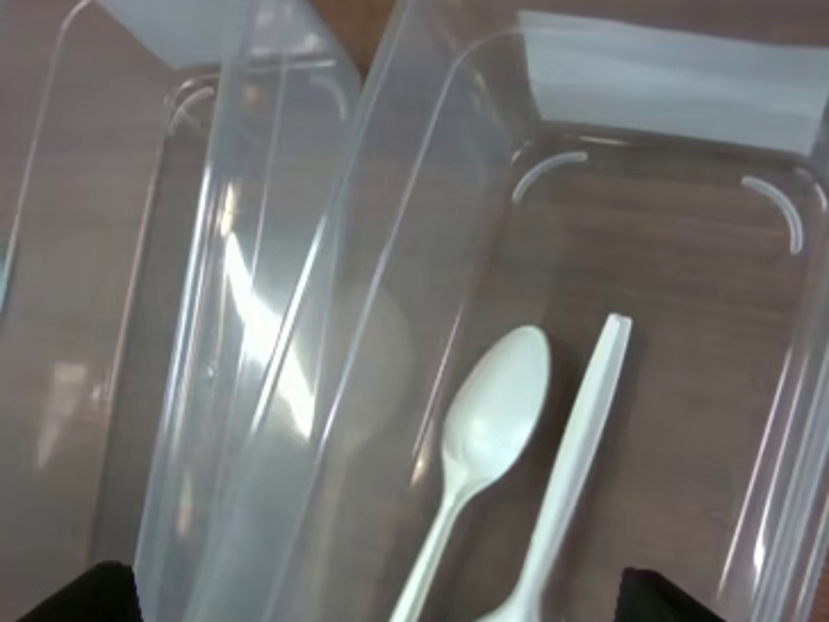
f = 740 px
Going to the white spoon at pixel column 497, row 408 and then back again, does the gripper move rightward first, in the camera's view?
yes
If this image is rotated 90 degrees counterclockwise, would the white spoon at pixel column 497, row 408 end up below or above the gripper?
above
